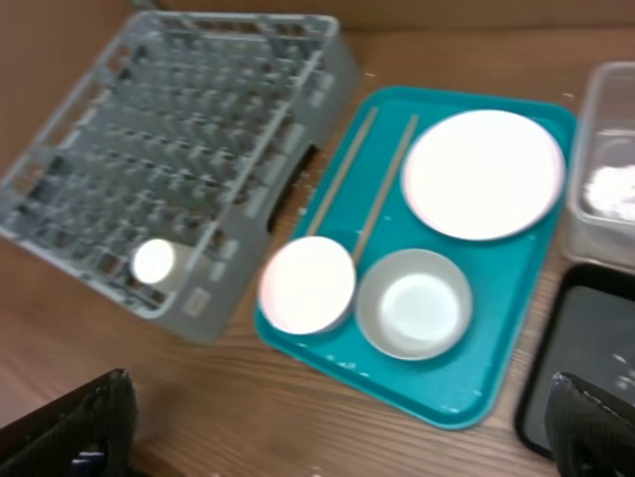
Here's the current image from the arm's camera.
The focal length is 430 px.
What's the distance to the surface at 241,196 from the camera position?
Depth: 57.1 cm.

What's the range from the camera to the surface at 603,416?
I'd say 7.2 cm.

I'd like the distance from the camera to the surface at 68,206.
Looks like 79.3 cm.

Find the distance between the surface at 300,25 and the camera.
The surface at 300,25 sits about 66.4 cm away.

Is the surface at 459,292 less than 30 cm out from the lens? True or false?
False.

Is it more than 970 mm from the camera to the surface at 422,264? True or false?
False.

